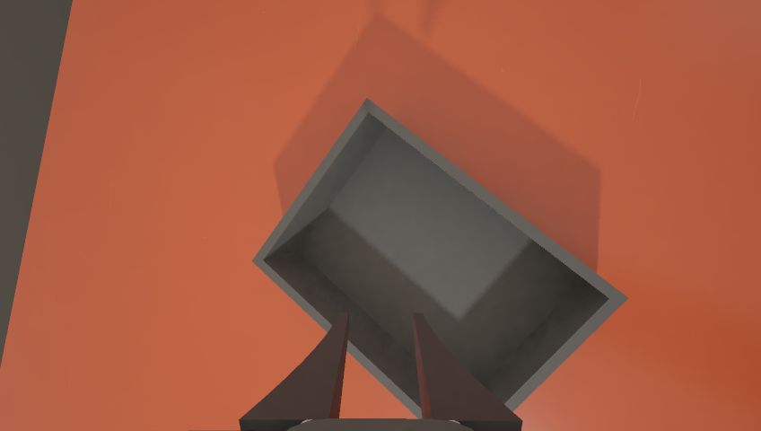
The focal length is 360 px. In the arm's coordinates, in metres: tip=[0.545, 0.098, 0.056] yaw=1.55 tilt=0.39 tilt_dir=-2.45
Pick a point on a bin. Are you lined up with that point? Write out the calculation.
Bin: pixel (432, 261)
Where the gripper would land: (421, 268)
Gap right in the picture ≈ 0.008 m
Gap up in the picture ≈ 0.005 m
Picture right, in the arm's axes = (cos(yaw), sin(yaw)) = (cos(1.55), sin(1.55)) = (0.021, 1.000)
Picture up, in the arm's axes = (-sin(yaw), cos(yaw)) = (-1.000, 0.021)
Move = gap right * picture right + gap up * picture up = 0.008 * (0.021, 1.000) + 0.005 * (-1.000, 0.021) = (-0.005, 0.008) m
Goal = tip + move = (0.545, 0.098) + (-0.005, 0.008) = (0.540, 0.106) m
Length of the move = sqrt((-0.005)^2 + 0.008^2) = 0.009 m
Lined up (within 0.02 m)? 0.009 < 0.02, so yes
